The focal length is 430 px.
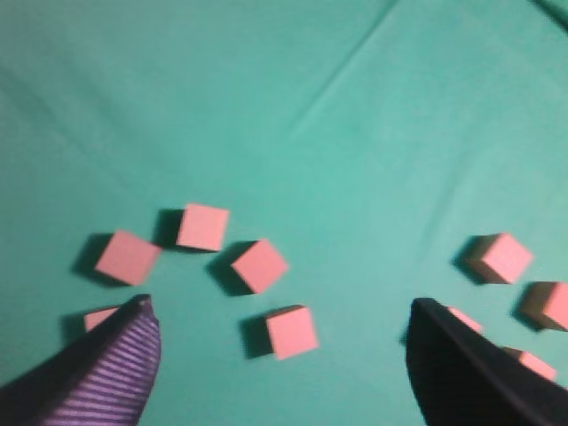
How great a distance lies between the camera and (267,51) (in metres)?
0.380

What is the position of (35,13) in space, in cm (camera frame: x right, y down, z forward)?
(-20.4, -14.9, 35.6)

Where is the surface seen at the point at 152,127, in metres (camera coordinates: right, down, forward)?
(-0.107, -0.056, 0.350)

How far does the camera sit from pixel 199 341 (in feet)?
1.083

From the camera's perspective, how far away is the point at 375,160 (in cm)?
37.0

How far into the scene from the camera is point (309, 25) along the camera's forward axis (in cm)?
38.8

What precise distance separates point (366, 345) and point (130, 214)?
0.692ft

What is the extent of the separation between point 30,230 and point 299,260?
0.668 feet

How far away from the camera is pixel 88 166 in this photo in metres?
0.339

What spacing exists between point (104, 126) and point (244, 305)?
0.587ft

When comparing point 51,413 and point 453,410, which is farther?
point 453,410

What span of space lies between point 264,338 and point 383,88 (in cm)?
23.7

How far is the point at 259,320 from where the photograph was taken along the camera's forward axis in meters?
0.338

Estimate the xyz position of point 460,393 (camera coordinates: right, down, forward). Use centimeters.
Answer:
(3.5, 4.0, 8.9)

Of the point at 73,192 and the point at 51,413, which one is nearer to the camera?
the point at 51,413

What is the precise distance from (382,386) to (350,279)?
0.086 meters

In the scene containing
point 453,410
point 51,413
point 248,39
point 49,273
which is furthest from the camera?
point 248,39

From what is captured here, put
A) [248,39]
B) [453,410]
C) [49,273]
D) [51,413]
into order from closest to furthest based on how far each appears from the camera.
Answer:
[51,413] < [453,410] < [49,273] < [248,39]

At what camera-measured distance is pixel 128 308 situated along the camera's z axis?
4.10 inches

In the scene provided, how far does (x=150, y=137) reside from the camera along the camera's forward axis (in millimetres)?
349

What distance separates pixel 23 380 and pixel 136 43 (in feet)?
1.100

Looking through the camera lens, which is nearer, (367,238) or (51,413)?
(51,413)

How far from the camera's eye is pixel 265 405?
330 mm
